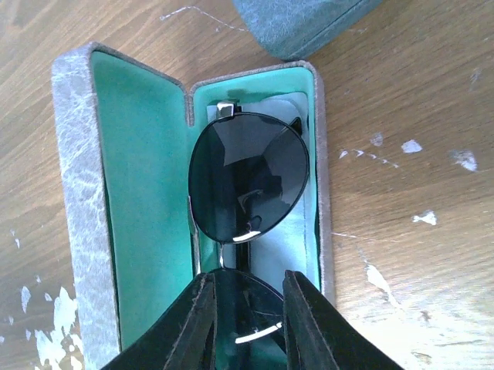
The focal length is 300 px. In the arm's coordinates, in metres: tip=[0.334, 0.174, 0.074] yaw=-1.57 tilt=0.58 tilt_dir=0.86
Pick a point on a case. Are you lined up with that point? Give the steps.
Case: at (129, 123)
Spot straight below the gripper: (303, 243)
Offset right in the picture ≈ -0.050 m
Offset up in the picture ≈ 0.055 m
Picture right, in the arm's axes = (cos(yaw), sin(yaw)) = (cos(-1.57), sin(-1.57)) = (0.001, -1.000)
Picture up, in the arm's axes = (-sin(yaw), cos(yaw)) = (1.000, 0.001)
Move = offset right · picture right + offset up · picture up = -0.050 · (0.001, -1.000) + 0.055 · (1.000, 0.001) = (0.055, 0.050) m
Target = tip + move = (0.334, 0.174) + (0.055, 0.050) = (0.389, 0.224) m
Length of the move = √(0.055² + 0.050²) = 0.074 m
Lined up (within 0.02 m)? 0.074 ≥ 0.02, so no
